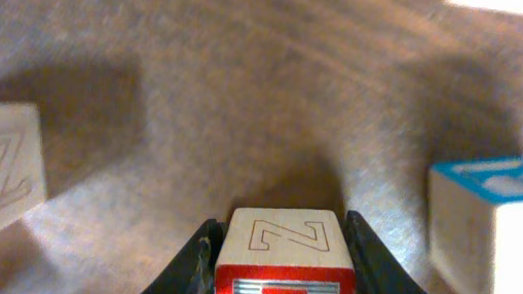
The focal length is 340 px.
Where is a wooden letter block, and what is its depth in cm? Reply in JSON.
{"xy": [285, 261], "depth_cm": 7.3}
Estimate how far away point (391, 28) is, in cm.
9.7
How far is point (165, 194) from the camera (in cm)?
10.1
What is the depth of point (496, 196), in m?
0.077
